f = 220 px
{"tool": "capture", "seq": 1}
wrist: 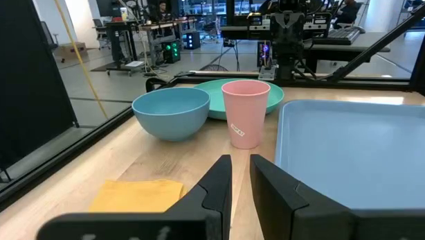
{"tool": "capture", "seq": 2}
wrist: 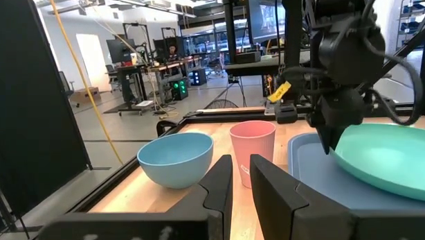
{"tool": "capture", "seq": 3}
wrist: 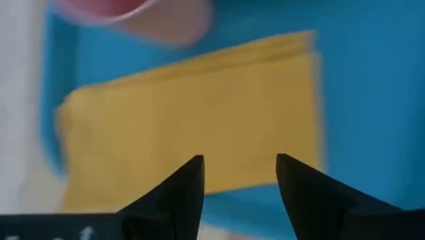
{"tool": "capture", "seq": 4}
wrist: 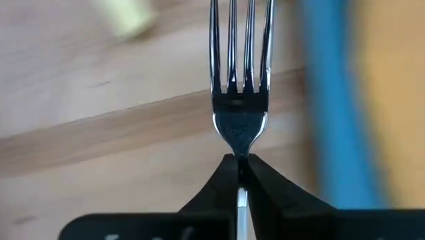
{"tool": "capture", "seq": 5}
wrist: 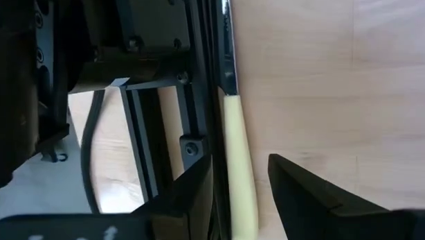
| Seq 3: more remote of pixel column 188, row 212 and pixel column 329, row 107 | pixel column 329, row 107 |
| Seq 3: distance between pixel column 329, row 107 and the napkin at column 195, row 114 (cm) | 11.8 |
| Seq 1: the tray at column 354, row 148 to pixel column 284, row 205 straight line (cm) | 40.7 |
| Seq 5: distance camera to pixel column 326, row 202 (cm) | 6.0 |
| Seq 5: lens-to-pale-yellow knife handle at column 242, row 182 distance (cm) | 15.5 |
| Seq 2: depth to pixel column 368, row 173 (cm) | 34.0 |
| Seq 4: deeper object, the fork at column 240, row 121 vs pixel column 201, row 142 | pixel column 201, row 142 |
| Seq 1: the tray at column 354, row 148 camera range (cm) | 39.4 |
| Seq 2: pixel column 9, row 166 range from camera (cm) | 192.8 |
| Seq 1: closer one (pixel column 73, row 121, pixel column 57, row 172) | pixel column 57, row 172 |
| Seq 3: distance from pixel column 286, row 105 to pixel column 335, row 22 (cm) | 8.0 |
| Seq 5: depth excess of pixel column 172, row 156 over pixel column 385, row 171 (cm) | 6.0 |
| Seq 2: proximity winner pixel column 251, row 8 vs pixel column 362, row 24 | pixel column 362, row 24 |
